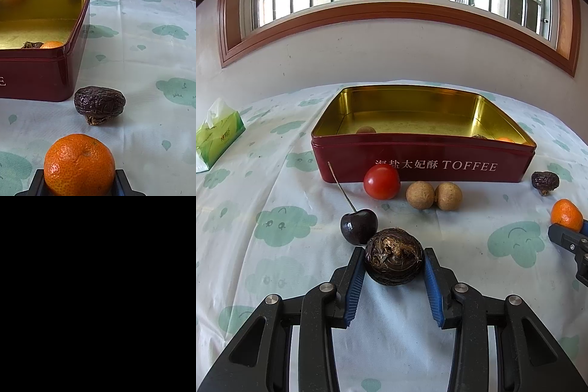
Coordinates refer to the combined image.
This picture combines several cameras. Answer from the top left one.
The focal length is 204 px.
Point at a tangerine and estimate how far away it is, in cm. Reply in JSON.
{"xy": [79, 169], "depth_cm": 10.0}
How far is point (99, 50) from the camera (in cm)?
22.5
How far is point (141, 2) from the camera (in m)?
0.351
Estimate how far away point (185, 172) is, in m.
0.129
